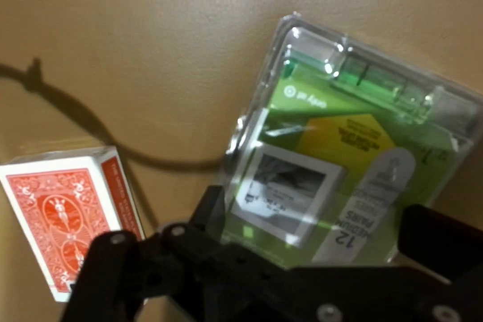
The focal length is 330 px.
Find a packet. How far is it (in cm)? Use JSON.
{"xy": [342, 152], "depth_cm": 14.7}
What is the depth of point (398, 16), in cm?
13.6
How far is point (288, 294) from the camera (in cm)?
7.5
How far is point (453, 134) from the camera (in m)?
0.143
